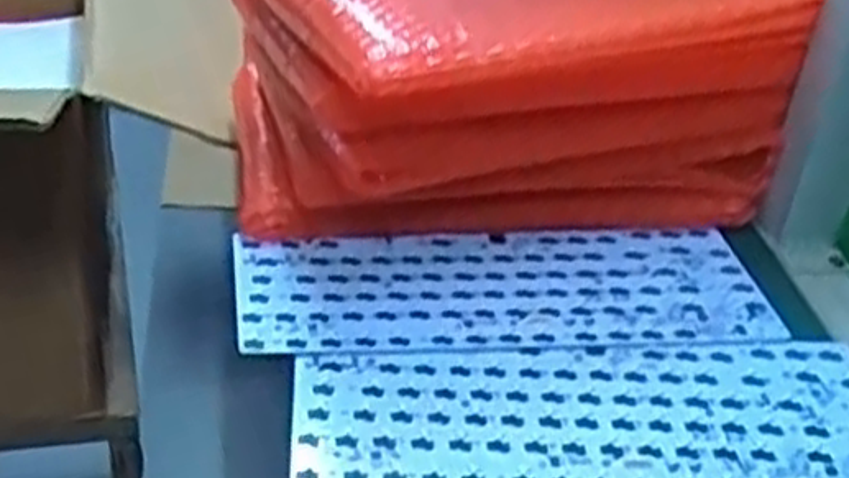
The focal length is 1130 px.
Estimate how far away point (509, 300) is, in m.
0.668
